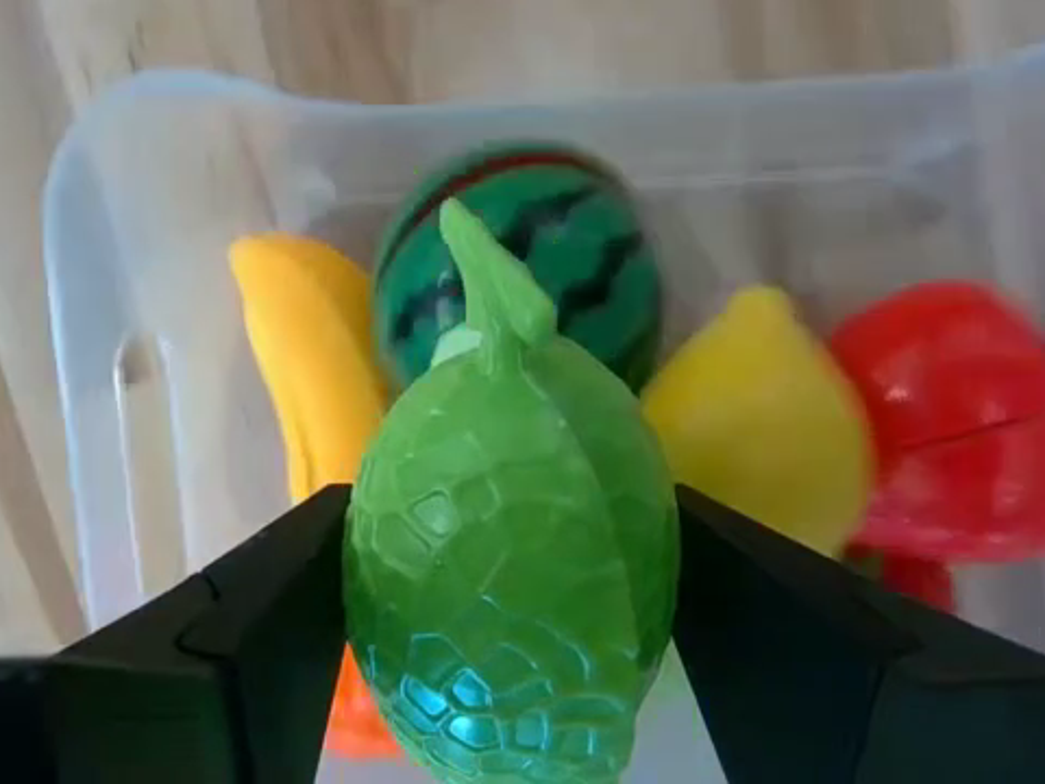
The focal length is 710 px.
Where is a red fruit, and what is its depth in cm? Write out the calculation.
Pixel: (987, 423)
Edge pixels: (956, 282), (991, 561)
Size in the image = √((991 − 956)² + (561 − 282)²) = 281 px
Actual size ≈ 5.2 cm
Depth = focal length × actual size / size in the image = 710 × 5.2 / 281 = 13.1 cm
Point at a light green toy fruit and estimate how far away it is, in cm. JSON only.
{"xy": [514, 554], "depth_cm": 7.6}
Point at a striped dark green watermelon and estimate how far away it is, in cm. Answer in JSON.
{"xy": [547, 197], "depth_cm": 13.5}
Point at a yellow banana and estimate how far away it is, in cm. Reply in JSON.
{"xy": [305, 290], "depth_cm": 15.1}
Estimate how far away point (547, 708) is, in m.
0.077
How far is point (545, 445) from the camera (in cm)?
7.9
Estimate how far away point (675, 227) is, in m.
0.184
